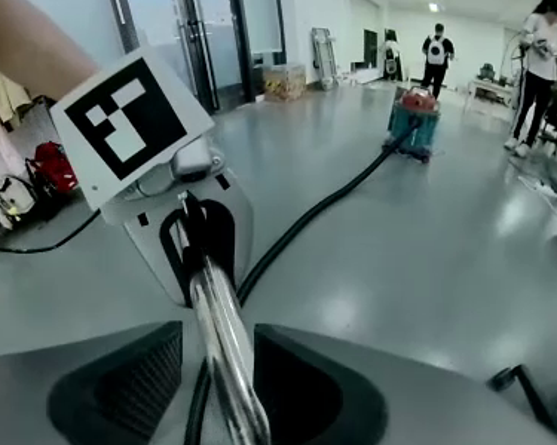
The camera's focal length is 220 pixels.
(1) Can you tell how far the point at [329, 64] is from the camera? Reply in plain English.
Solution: About 3.83m.
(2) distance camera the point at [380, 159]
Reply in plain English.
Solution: Approximately 1.33m.
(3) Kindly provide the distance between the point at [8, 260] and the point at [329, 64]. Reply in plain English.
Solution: About 5.22m, straight-line.
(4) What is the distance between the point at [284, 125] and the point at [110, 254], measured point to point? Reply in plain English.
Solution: ~2.00m
